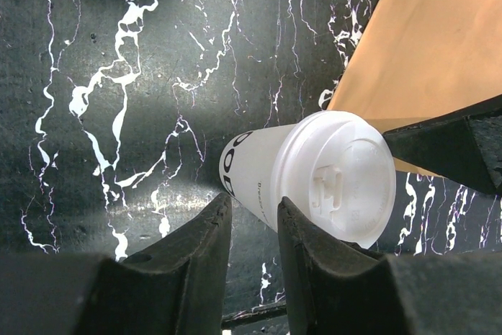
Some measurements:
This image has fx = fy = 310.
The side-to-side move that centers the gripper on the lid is 0.04 metres right.
